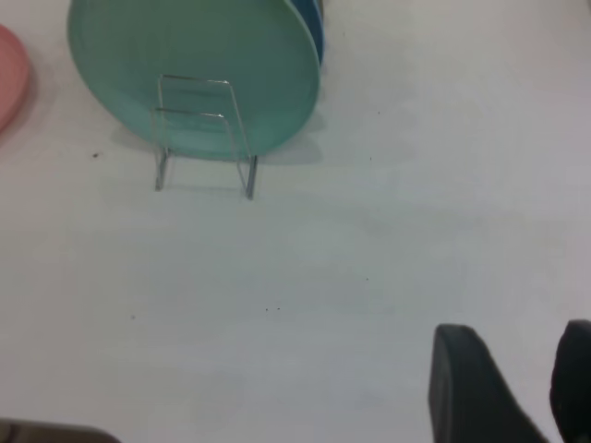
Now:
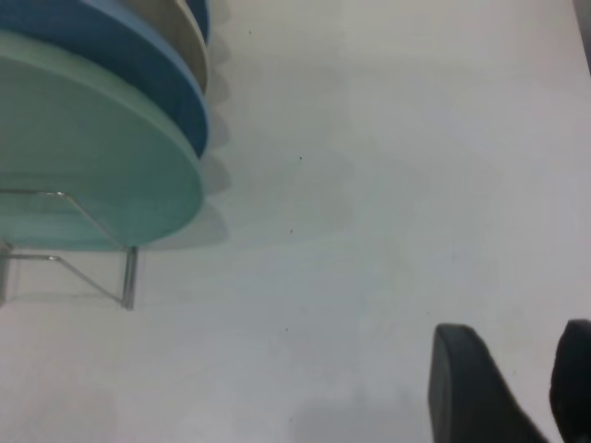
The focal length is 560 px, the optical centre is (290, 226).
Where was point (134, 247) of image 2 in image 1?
[256, 157]
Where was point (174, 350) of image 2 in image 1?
[282, 227]
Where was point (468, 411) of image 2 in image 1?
on the gripper
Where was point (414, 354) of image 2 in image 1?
[466, 244]
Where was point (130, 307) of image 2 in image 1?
[250, 198]
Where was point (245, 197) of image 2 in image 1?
[336, 134]
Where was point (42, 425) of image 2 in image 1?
[185, 266]
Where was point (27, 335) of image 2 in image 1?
[177, 210]
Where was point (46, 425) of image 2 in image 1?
[188, 266]
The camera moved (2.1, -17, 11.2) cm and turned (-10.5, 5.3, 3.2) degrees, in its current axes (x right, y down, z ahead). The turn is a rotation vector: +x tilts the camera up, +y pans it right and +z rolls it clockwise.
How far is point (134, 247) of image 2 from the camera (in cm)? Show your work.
Match in image 1: (256, 157)
Lens distortion: small
Without the rotation = (256, 157) rotated by (10.5, -5.3, -3.2) degrees = (194, 51)
Shift in y = 51 - 247 = -196 px
Pixels from centre = 51 - 226 = -175 px
Depth = (focal length * move down - pixels from centre * move ahead) / shift = (560 * (-17) - (-175) * 11.2) / (-196) = (-9520 - (-1960)) / (-196) = -7560 / (-196) = 38.6 cm
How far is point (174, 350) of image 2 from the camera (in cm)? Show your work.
Match in image 1: (282, 227)
Lens distortion: small
Without the rotation = (282, 227) rotated by (10.5, -5.3, -3.2) degrees = (226, 125)
Shift in y = 125 - 350 = -225 px
Pixels from centre = 125 - 226 = -101 px
Depth = (focal length * move down - pixels from centre * move ahead) / shift = (560 * (-17) - (-101) * 11.2) / (-225) = (-9520 - (-1131.2)) / (-225) = -8388.8 / (-225) = 37.3 cm
